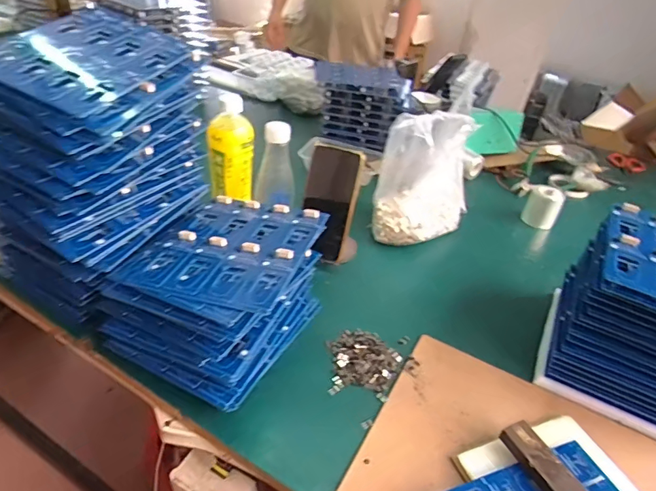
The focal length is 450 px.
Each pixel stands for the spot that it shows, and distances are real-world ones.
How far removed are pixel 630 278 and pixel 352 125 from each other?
0.665 metres

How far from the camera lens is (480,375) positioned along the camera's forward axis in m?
0.542

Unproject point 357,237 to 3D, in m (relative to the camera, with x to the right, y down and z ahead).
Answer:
(0.050, -0.013, 0.770)

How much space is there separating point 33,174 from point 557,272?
0.693m

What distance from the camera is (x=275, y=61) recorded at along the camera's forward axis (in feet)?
4.531

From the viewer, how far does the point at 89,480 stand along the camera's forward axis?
1014mm

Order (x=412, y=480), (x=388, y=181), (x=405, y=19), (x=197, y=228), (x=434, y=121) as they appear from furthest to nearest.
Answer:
(x=405, y=19) → (x=388, y=181) → (x=434, y=121) → (x=197, y=228) → (x=412, y=480)

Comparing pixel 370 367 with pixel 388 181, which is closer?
pixel 370 367

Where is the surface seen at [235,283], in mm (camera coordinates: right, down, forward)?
(-95, 39, 468)

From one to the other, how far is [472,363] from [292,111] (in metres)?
0.840

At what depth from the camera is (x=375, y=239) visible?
29.51 inches

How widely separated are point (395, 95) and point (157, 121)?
55.8cm

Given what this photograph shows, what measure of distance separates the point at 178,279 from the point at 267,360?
13.5cm

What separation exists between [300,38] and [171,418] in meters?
1.622

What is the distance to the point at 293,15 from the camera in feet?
5.706

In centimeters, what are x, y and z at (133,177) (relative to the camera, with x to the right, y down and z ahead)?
(-22.2, -7.7, 51.8)

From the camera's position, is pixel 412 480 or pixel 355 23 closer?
pixel 412 480

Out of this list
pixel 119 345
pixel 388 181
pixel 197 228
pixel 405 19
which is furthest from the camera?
pixel 405 19

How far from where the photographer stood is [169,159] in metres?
0.559

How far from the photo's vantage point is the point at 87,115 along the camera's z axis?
454 millimetres

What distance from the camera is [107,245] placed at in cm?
49.3

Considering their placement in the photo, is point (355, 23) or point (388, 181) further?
point (355, 23)

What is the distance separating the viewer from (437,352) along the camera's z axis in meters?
0.556
